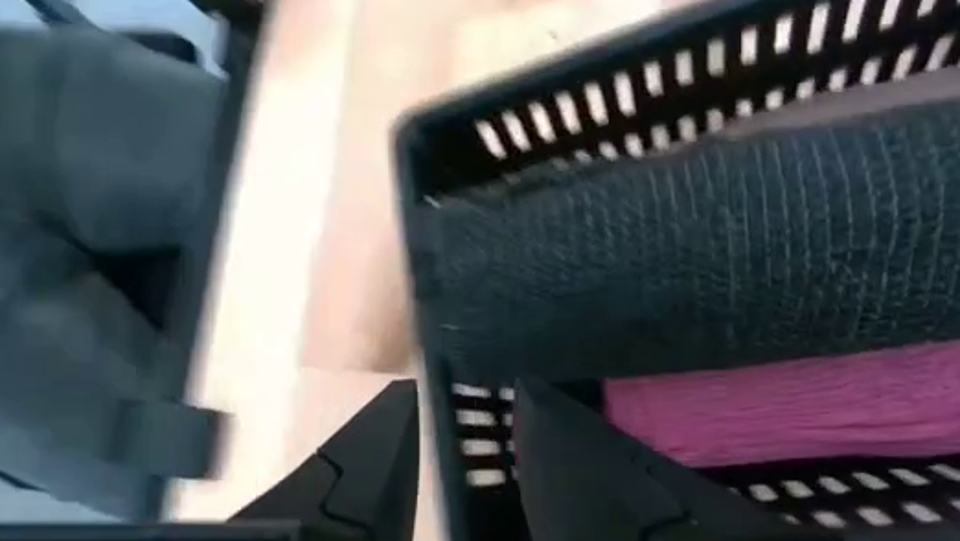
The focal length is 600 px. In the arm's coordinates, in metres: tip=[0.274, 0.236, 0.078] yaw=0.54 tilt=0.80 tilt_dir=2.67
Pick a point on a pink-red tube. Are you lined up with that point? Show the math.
Pink-red tube: at (808, 416)
Where the gripper would land if lowered straight down: (488, 409)
Gap right in the picture ≈ 0.057 m
Gap up in the picture ≈ -0.003 m
Picture right, in the arm's axes = (cos(yaw), sin(yaw)) = (cos(0.54), sin(0.54)) = (0.858, 0.514)
Picture up, in the arm's axes = (-sin(yaw), cos(yaw)) = (-0.514, 0.858)
Move = gap right × picture right + gap up × picture up = 0.057 × (0.858, 0.514) + (-0.003) × (-0.514, 0.858) = (0.050, 0.027) m
Target = tip + move = (0.274, 0.236) + (0.050, 0.027) = (0.324, 0.263) m
Distance to move = √(0.050² + 0.027²) = 0.057 m
Lined up (within 0.02 m)? 0.057 ≥ 0.02, so no
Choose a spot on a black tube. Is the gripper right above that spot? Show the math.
Black tube: at (734, 241)
Where the gripper would land if lowered straight down: (488, 409)
Gap right in the picture ≈ 0.047 m
Gap up in the picture ≈ 0.023 m
Picture right, in the arm's axes = (cos(yaw), sin(yaw)) = (cos(0.54), sin(0.54)) = (0.858, 0.514)
Picture up, in the arm's axes = (-sin(yaw), cos(yaw)) = (-0.514, 0.858)
Move = gap right × picture right + gap up × picture up = 0.047 × (0.858, 0.514) + 0.023 × (-0.514, 0.858) = (0.029, 0.044) m
Target = tip + move = (0.274, 0.236) + (0.029, 0.044) = (0.303, 0.280) m
Distance to move = √(0.029² + 0.044²) = 0.053 m
Lined up (within 0.02 m)? 0.053 ≥ 0.02, so no
